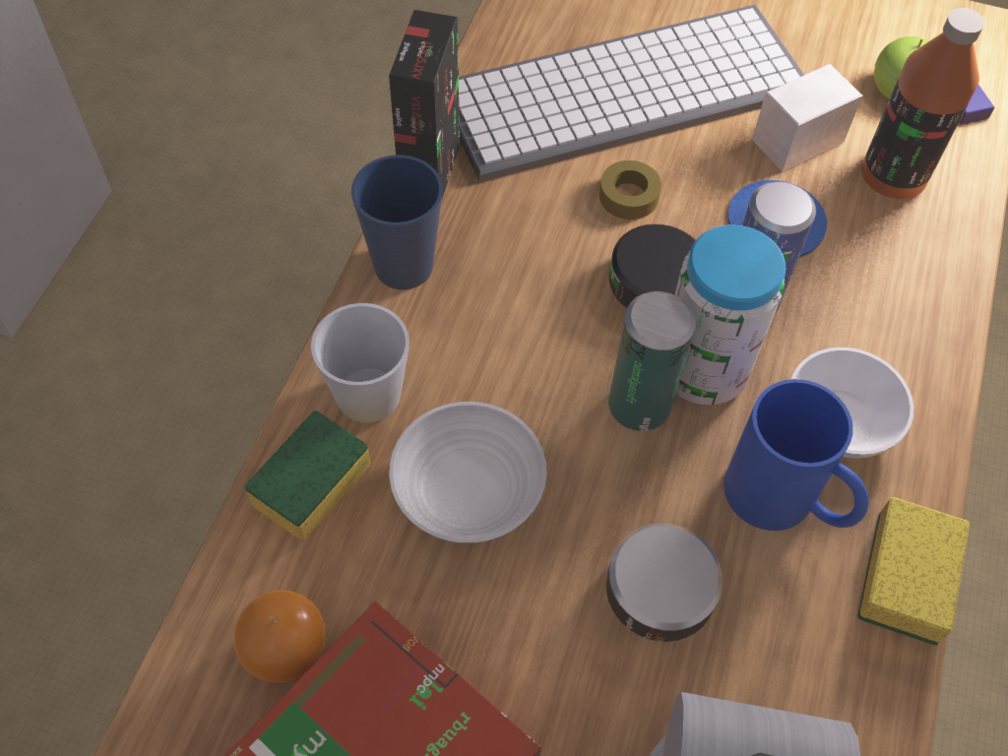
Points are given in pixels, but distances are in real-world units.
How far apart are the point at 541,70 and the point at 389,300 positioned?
308 millimetres

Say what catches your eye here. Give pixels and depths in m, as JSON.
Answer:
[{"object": "box", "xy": [427, 92], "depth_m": 0.947}, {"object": "can", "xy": [648, 261], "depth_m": 1.003}]

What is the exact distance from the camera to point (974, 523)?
191.5 cm

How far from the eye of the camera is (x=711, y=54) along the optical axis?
1165 millimetres

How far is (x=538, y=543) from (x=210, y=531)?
26.0 centimetres

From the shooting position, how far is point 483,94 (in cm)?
112.9

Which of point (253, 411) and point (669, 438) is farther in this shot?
point (253, 411)

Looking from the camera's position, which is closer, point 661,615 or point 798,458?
point 661,615

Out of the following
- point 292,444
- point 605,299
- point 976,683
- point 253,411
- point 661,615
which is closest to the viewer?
point 661,615

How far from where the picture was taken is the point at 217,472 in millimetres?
1934

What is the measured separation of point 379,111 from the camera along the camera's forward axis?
2375 millimetres

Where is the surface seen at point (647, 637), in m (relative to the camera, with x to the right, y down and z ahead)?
(0.107, 0.194, 0.853)

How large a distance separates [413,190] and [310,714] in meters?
0.45

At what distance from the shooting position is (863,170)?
1.10 m

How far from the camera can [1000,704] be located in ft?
5.76

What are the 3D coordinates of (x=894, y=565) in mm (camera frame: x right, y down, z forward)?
(296, 142, 862)

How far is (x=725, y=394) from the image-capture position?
0.95 metres

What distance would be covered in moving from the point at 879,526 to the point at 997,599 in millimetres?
1099
